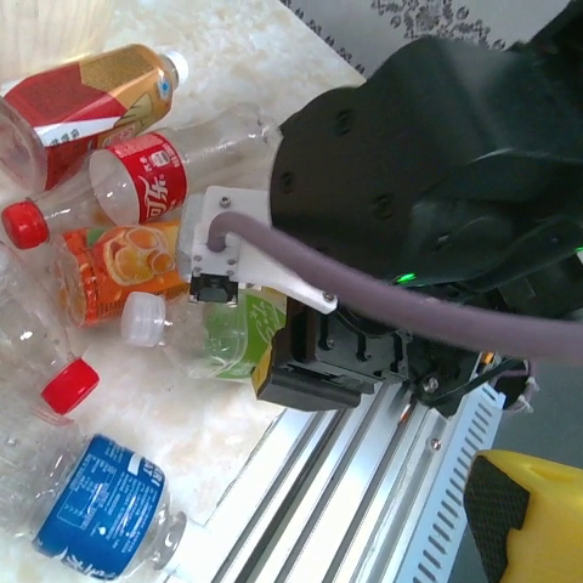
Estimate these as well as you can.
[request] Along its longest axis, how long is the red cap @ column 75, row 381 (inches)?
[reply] 1.2 inches.
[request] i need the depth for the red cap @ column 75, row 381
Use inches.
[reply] 10.8 inches.
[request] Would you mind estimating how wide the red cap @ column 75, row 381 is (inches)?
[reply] 0.8 inches.
